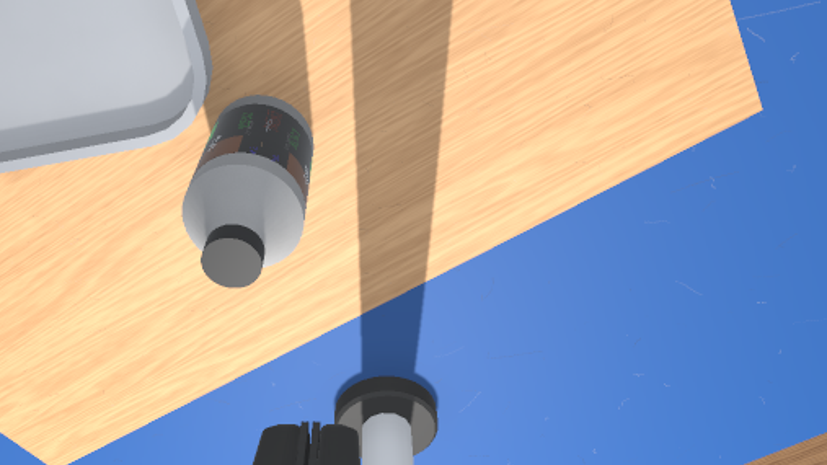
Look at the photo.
Prompt: What about the tray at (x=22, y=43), within 200 mm of the jaw tips? Return JSON.
Response: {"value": false}

Prompt: whats the distance gripper tips -> the bottle
Measure in millimeters. Return JSON.
Response: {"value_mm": 257}

Prompt: What advance is still needed to bring the fingertips level with the point at (x=705, y=23) in millimeters? Return JSON.
Response: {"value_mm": 351}

Prompt: which way to nudge the arm for the point at (x=705, y=23), left or right
Return JSON.
Response: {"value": "right"}

Prompt: Determine the left-right offset of the point at (x=592, y=146) from the fingertips. Measure in millimeters. Return JSON. Positive means right.
Response: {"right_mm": 153}

Prompt: how far till the fingertips are even with the point at (x=592, y=146)
Measure in millimeters. Return JSON.
Response: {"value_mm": 352}

